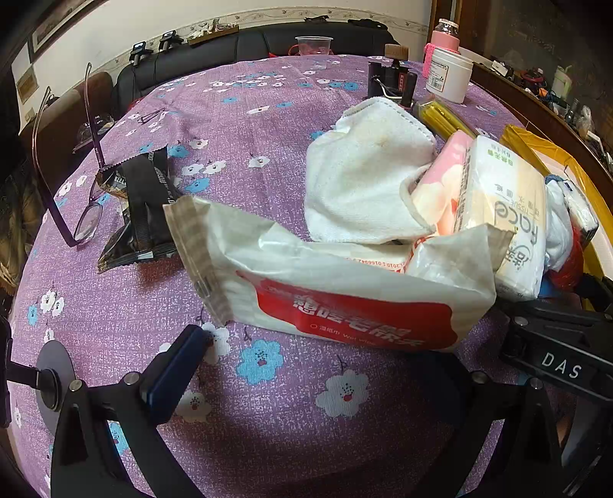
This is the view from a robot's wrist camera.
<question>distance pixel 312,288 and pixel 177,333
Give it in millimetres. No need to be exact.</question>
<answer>About 88 mm.</answer>
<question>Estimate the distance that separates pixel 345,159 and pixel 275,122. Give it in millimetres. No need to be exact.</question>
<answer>I get 168 mm.</answer>
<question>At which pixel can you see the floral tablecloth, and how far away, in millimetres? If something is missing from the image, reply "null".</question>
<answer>238,115, 245 mm</answer>
